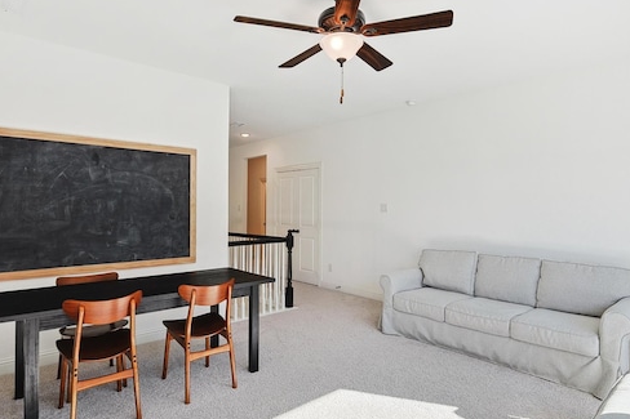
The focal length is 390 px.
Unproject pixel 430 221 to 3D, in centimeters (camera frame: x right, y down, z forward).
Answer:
(147, 15, 496)

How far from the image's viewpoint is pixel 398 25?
7.28 feet

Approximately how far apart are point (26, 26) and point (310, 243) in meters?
4.71

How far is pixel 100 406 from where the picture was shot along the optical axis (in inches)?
105

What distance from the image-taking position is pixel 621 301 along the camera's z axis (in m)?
3.08

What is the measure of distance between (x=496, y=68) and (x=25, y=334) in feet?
13.9

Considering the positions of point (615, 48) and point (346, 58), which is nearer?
point (346, 58)

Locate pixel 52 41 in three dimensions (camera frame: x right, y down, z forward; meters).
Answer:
(-2.17, -1.39, 3.30)

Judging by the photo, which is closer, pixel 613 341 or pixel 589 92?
pixel 613 341

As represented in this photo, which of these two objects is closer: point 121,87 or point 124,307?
point 124,307

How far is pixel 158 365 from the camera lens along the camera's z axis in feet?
10.9

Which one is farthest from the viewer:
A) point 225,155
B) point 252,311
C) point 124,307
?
point 225,155

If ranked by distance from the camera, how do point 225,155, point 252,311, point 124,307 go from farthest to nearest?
point 225,155 → point 252,311 → point 124,307

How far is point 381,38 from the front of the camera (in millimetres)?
3092

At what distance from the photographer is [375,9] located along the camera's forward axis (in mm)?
2647

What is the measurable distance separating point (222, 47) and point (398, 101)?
2406 mm

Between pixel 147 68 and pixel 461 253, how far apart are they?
147 inches

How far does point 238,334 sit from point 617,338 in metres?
3.24

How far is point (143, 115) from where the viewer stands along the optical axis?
3.85m

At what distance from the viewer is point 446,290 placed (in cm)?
423

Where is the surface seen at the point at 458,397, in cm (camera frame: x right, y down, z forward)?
(102, 133, 276)

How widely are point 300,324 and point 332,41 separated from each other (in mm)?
3122

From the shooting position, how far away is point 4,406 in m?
2.66
